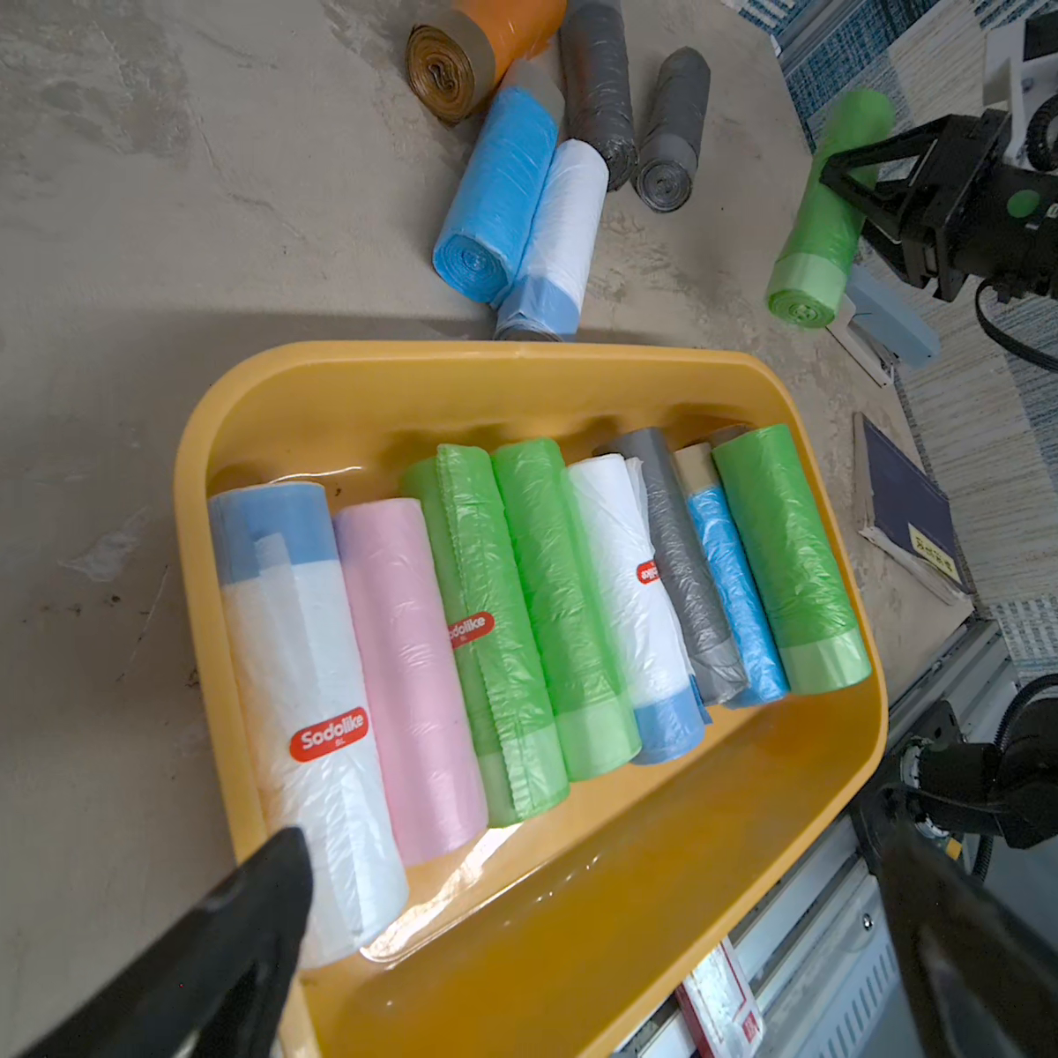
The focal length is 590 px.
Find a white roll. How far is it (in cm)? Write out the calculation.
Location: (548, 292)
Edge pixels: (530, 235), (593, 248)
Size in the image = sqrt((593 - 530)^2 + (248 - 235)^2) = 64 px
True size ≈ 3.7 cm
Distance = focal length * true size / size in the image = 590 * 3.7 / 64 = 34.1 cm
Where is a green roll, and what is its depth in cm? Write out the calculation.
Location: (771, 497)
Edge pixels: (753, 574), (830, 548)
Size in the image = sqrt((830 - 753)^2 + (574 - 548)^2) = 81 px
True size ≈ 4.6 cm
Distance = focal length * true size / size in the image = 590 * 4.6 / 81 = 33.5 cm
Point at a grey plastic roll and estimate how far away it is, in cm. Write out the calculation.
Location: (683, 570)
Edge pixels: (625, 435), (738, 696)
Size in the image = sqrt((738 - 625)^2 + (696 - 435)^2) = 284 px
True size ≈ 14.7 cm
Distance = focal length * true size / size in the image = 590 * 14.7 / 284 = 30.5 cm
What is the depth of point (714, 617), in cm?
32.6
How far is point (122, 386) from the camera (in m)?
0.228
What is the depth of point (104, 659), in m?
0.205
